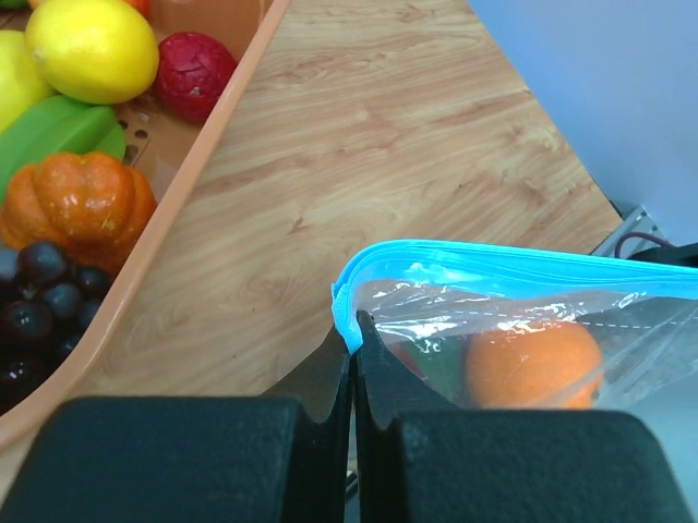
- deeper object, the point at (540, 243) vs the light-blue zip strip at (491, 262): the point at (540, 243)
- the light-blue zip strip at (491, 262) → the point at (662, 240) length: 27 inches
- the point at (662, 240) distance from lens: 26 inches
- measured depth of the point at (552, 119): 29 inches
- Distance (the point at (320, 402), the point at (551, 467)): 2 inches
- direct distance the point at (377, 341)–the point at (100, 327): 4 inches
